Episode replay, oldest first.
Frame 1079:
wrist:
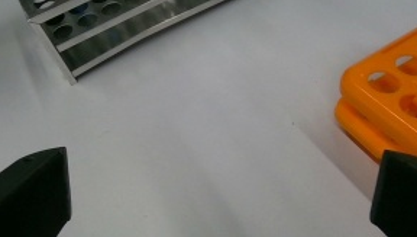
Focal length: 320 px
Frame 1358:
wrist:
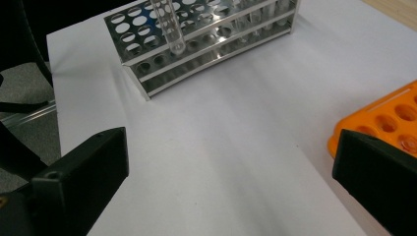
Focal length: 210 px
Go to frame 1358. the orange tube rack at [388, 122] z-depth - 7 inches.
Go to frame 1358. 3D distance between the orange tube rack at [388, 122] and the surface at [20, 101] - 68 inches.
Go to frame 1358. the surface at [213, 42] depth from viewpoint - 11 inches.
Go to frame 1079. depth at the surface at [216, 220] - 8 inches.
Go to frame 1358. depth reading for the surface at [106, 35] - 15 inches.
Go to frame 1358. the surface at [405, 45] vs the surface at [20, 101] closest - The surface at [405, 45].
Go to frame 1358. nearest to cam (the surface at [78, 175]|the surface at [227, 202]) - The surface at [78, 175].
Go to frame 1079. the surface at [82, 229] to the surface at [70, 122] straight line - 4 inches.
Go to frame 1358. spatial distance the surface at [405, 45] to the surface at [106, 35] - 18 inches.
